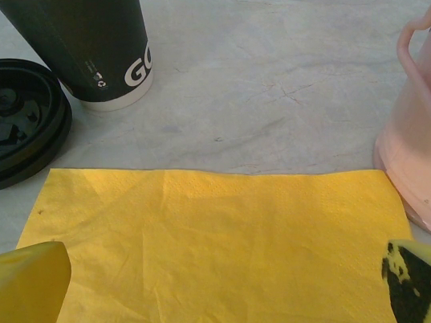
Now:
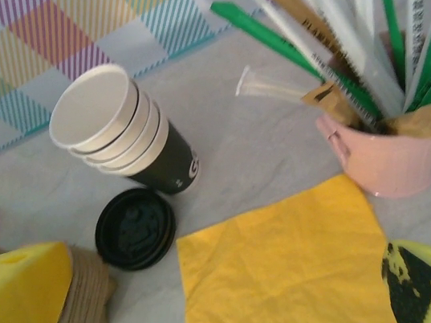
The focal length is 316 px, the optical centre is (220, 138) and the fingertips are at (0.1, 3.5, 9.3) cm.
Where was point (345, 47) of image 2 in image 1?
out of view
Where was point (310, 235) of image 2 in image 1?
[284, 252]
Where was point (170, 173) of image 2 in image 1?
[88, 50]
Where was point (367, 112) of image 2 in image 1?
out of view
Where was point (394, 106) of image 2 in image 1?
out of view
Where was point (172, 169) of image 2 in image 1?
[94, 43]
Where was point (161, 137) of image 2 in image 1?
out of view
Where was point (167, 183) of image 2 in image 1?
[77, 66]
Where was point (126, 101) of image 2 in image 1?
out of view
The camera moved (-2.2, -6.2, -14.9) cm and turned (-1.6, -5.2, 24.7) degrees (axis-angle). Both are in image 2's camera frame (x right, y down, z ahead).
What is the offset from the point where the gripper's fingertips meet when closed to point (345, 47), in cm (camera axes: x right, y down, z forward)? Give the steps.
In image 1: out of view, so can't triangulate
Estimated depth: about 22.1 cm
Right of the camera = (x - centre x) * depth / focal length = (345 - 220) * 22.1 / 316 = 8.7 cm
Down from the camera = (y - centre y) * depth / focal length = (47 - 138) * 22.1 / 316 = -6.4 cm
From the fingertips = (right, down, depth) - fingertips = (8.7, -6.4, 22.1) - (0.1, 3.5, 9.3) = (8.6, -9.9, 12.8) cm
Between the fingers? no
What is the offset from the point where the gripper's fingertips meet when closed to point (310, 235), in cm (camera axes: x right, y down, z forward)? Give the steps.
In image 1: (284, 252)
Lens distortion: small
Corrected for the turn = (284, 252) rotated by (1.6, 5.2, -24.7) degrees = (354, 202)
Disparity in x = 354 - 310 = 44 px
Pixels from centre = 354 - 220 = 134 px
Depth = (focal length * move right - pixels from centre * move ahead) / disparity = (316 * (-2.2) - 134 * (-14.9)) / 44 = (-695.2 - (-1996.6)) / 44 = 1301.4 / 44 = 29.6 cm
Right of the camera = (x - centre x) * depth / focal length = (310 - 220) * 29.6 / 316 = 8.4 cm
Down from the camera = (y - centre y) * depth / focal length = (235 - 138) * 29.6 / 316 = 9.1 cm
From the fingertips = (right, down, depth) - fingertips = (8.4, 9.1, 29.6) - (0.1, 3.5, 9.3) = (8.3, 5.6, 20.3) cm
Between the fingers? no
